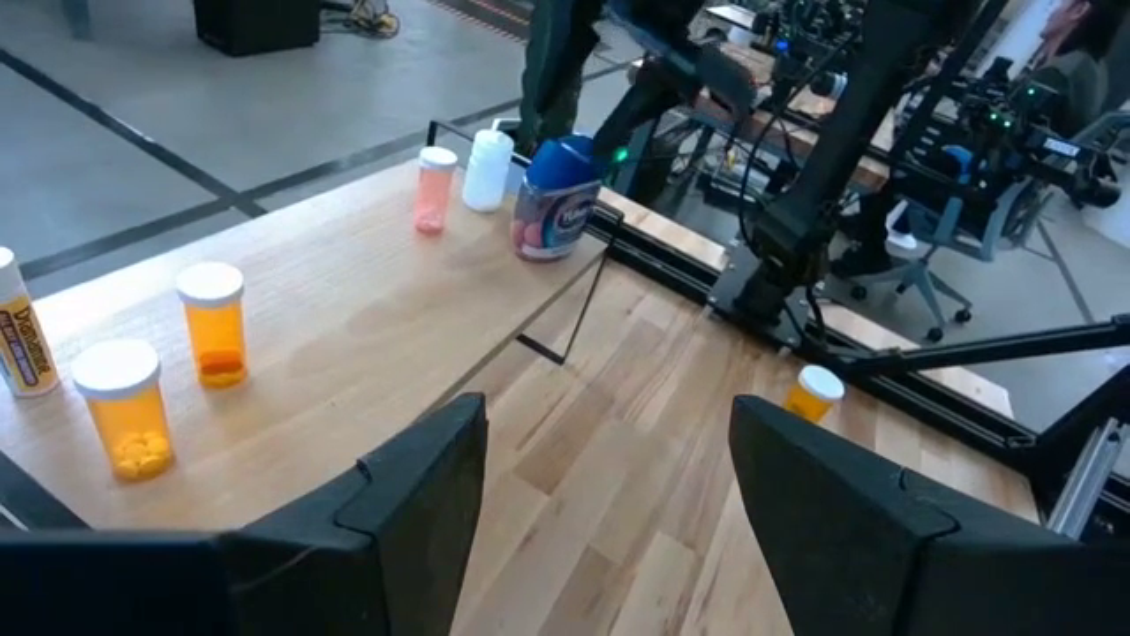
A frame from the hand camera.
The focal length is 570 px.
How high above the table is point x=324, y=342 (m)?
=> ~0.150 meters
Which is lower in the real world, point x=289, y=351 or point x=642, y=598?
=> point x=642, y=598
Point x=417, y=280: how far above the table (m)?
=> ~0.150 meters
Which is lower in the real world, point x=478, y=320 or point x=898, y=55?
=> point x=478, y=320
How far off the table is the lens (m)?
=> ~0.400 meters
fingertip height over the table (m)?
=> ~0.321 meters
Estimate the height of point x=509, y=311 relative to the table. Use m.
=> ~0.149 meters
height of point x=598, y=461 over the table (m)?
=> ~0.000 meters
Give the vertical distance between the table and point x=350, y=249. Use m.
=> ~0.150 meters
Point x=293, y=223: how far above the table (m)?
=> ~0.150 meters
